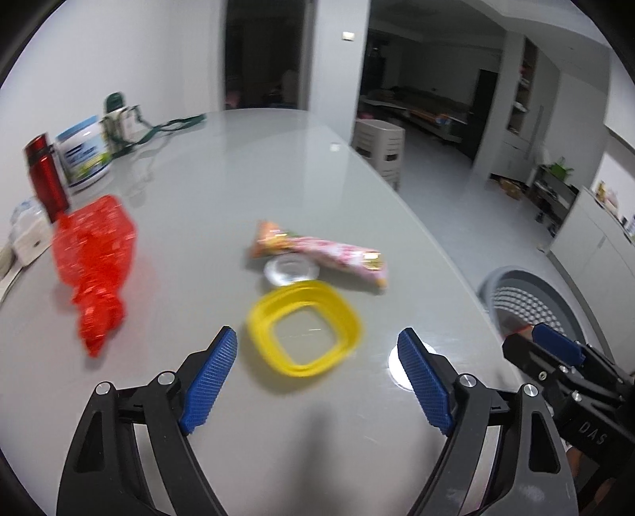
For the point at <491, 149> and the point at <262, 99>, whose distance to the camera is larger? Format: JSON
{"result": "point at <262, 99>"}
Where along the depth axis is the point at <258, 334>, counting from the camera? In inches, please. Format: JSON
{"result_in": 6.3}
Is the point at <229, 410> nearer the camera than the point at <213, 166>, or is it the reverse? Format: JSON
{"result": "point at <229, 410>"}
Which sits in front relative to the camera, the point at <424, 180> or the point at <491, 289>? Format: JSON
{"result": "point at <491, 289>"}
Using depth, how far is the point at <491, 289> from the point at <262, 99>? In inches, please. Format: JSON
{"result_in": 169.8}
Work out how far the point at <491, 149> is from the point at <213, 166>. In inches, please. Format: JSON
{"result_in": 139.9}
